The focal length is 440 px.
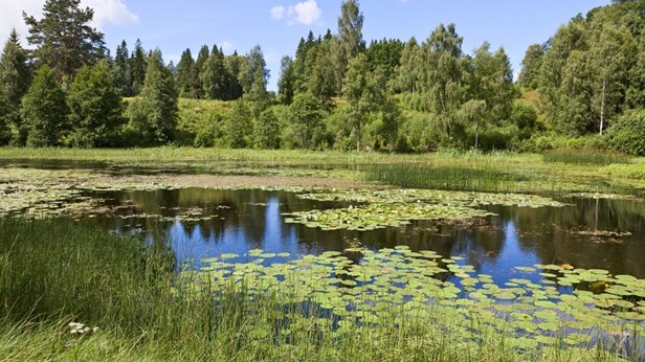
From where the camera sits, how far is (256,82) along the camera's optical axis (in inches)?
2286

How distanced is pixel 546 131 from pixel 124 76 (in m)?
66.6

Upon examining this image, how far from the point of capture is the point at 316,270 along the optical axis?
21.0 ft

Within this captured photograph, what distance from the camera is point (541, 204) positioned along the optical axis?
43.4 ft

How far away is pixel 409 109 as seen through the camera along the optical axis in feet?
175

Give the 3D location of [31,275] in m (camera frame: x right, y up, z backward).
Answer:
(-2.75, -0.90, -4.18)

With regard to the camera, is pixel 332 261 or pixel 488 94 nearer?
pixel 332 261

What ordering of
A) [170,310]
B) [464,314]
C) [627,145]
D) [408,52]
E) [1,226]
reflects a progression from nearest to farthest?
[170,310], [464,314], [1,226], [627,145], [408,52]

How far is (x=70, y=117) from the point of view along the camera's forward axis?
41.3 meters

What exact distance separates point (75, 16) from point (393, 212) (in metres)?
56.0

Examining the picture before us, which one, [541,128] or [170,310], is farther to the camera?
[541,128]

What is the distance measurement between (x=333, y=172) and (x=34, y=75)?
4349cm

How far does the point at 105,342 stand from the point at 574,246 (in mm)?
8586

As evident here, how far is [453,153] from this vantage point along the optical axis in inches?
1435

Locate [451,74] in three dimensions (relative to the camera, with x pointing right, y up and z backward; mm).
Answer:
(11605, 9537, -39656)

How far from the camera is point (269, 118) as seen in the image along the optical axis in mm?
43281

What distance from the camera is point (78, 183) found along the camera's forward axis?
17094 millimetres

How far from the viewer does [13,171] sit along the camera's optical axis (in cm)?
2166

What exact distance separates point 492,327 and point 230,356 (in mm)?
2384

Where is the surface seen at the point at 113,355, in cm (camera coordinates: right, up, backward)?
(-130, -108, -275)

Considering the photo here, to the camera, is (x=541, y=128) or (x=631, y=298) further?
(x=541, y=128)

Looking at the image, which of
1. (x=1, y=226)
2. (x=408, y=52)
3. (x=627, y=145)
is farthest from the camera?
(x=408, y=52)

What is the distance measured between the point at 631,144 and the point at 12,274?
38417 millimetres
